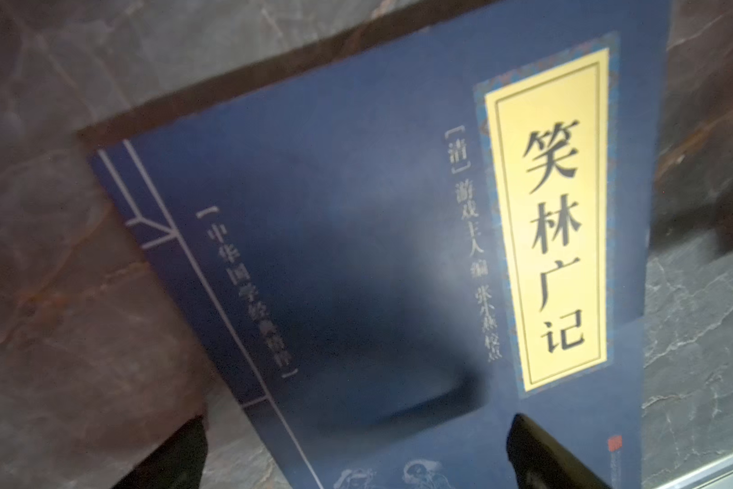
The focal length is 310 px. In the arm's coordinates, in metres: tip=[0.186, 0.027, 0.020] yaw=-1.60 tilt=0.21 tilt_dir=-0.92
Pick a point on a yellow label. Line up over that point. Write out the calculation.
Yellow label: at (549, 110)
Going straight down, the gripper lands at: (352, 423)
Offset right in the picture ≈ 0.048 m
Offset up in the picture ≈ 0.086 m
Picture right, in the arm's axes = (cos(yaw), sin(yaw)) = (cos(-1.60), sin(-1.60)) = (-0.029, -1.000)
Picture up, in the arm's axes = (-sin(yaw), cos(yaw)) = (1.000, -0.029)
Move = offset right * picture right + offset up * picture up = 0.048 * (-0.029, -1.000) + 0.086 * (1.000, -0.029) = (0.085, -0.050) m
Target = tip + move = (0.186, 0.027) + (0.085, -0.050) = (0.271, -0.023) m
Length of the move = sqrt(0.085^2 + (-0.050)^2) = 0.099 m
Lined up before moving (within 0.02 m)? 0.099 >= 0.02, so no
